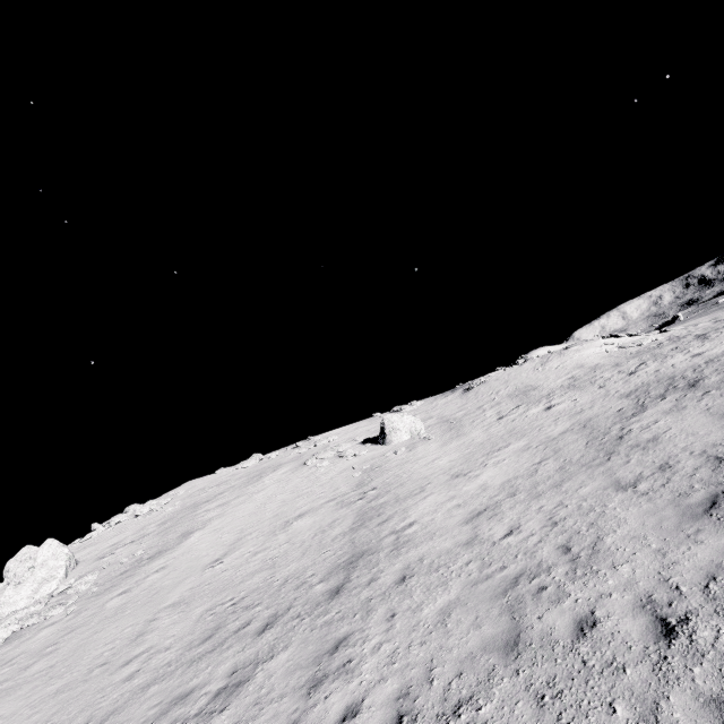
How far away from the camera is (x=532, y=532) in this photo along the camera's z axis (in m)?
9.15

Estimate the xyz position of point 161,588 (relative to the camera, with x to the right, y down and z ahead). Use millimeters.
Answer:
(-8762, 9898, 15797)

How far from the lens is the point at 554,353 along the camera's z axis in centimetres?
3706

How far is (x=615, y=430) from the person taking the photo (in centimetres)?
1366

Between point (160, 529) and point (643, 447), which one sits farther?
point (160, 529)

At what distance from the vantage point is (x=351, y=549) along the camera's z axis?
1291 cm

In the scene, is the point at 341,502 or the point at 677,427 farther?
the point at 341,502

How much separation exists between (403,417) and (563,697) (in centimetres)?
2292

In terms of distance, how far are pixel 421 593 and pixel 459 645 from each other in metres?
2.19

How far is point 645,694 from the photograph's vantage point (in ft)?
14.2

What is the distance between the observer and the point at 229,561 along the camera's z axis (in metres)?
16.0

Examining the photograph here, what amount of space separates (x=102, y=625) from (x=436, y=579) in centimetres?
1439

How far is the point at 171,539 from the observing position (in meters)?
22.0

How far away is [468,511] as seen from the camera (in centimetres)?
1208

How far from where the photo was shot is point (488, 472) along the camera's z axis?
15008 mm

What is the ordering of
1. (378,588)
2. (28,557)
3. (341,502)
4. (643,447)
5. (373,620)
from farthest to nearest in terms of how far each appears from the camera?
(28,557)
(341,502)
(643,447)
(378,588)
(373,620)

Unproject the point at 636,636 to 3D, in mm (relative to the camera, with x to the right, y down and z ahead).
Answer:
(3863, 3863, 5098)

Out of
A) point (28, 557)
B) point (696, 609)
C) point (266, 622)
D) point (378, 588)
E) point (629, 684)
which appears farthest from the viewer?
point (28, 557)

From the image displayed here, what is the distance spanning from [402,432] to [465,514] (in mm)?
14797

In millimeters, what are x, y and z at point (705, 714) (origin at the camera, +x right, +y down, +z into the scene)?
(3657, 3753, 3855)

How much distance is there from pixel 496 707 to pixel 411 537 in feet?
23.0

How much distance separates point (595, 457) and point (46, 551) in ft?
99.4
